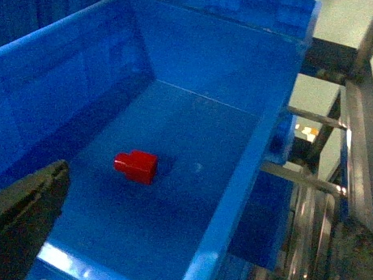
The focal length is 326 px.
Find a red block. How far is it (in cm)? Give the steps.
Location: (136, 165)
Endpoints: (113, 159), (157, 171)
Span in pixels = sqrt((157 - 113)**2 + (171 - 159)**2) = 46 px
Physical span ~ 6.2 cm
Distance from the camera = focal length * physical span / span in pixels = 326 * 6.2 / 46 = 43.9 cm
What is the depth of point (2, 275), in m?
0.077
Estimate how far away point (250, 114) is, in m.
0.621
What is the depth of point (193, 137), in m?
0.548
